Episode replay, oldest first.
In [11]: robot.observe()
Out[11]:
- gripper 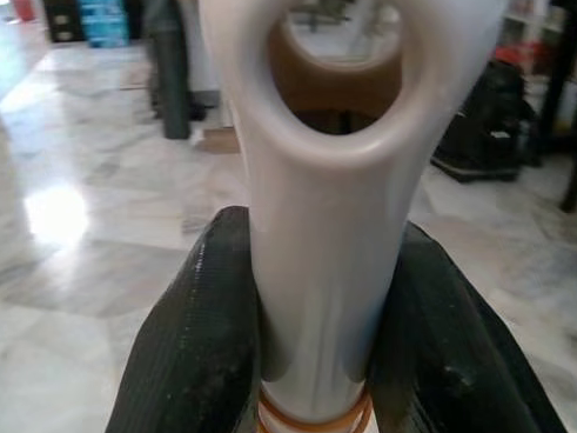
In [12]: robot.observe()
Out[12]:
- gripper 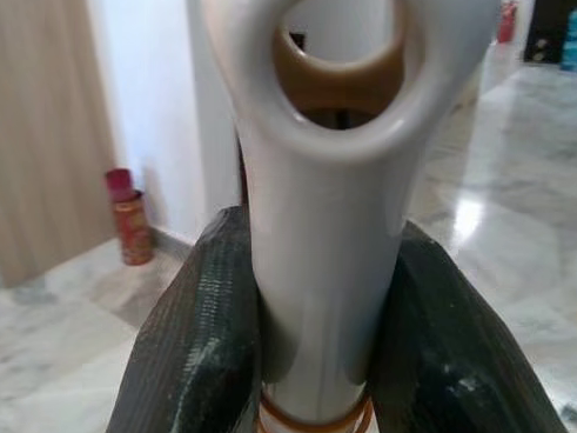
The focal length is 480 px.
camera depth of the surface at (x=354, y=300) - 2.6 inches
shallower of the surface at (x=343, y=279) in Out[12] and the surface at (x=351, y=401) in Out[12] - the surface at (x=343, y=279) in Out[12]
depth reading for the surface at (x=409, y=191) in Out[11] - 2.5 inches
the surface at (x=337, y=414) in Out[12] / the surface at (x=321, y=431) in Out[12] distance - 0.2 inches
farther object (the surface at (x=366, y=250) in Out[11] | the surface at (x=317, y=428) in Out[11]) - the surface at (x=317, y=428) in Out[11]
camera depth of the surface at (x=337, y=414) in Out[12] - 3.4 inches
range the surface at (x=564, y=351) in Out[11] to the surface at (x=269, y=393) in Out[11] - 45.2 inches
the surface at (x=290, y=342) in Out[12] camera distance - 2.8 inches
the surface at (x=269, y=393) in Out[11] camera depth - 3.3 inches
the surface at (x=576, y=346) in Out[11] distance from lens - 41.3 inches
